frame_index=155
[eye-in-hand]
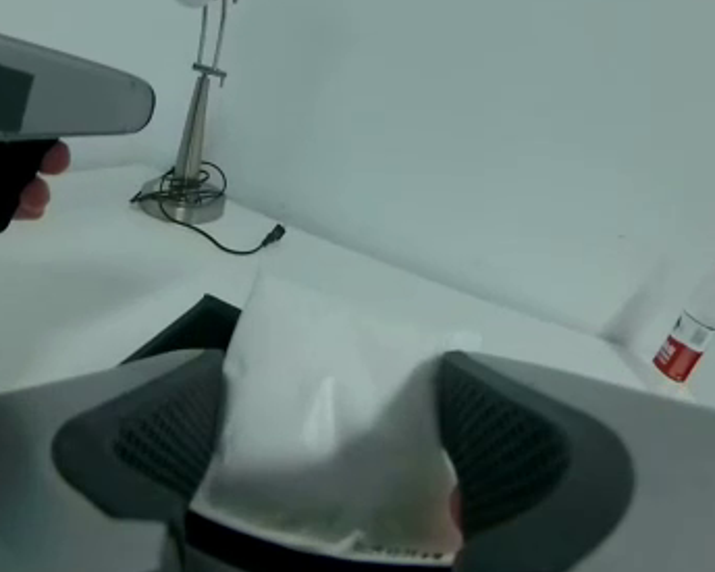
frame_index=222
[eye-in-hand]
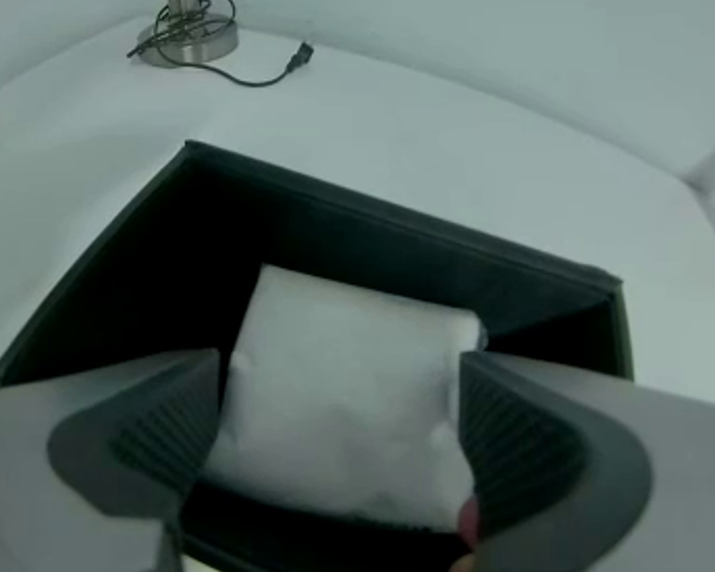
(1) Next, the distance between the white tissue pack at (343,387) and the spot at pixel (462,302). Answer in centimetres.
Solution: 7.4
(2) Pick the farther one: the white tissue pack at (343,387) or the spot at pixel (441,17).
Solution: spot at pixel (441,17)
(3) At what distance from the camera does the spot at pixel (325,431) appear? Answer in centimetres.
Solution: 9.1
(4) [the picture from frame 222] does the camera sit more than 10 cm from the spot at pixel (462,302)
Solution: Yes.
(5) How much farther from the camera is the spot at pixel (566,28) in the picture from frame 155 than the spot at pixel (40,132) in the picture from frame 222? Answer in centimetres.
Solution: 10.6
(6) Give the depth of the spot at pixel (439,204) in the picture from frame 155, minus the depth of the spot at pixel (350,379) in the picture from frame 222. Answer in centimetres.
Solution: 40.6
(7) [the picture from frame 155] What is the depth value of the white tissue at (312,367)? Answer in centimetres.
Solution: 9.9
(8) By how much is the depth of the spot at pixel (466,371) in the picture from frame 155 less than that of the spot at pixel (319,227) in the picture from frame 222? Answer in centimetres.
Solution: 4.5
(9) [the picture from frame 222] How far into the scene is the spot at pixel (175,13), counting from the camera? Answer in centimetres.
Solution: 27.6
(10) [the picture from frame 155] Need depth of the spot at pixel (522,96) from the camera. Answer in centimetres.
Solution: 39.6
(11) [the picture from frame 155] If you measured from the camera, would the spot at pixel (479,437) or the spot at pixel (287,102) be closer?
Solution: spot at pixel (479,437)
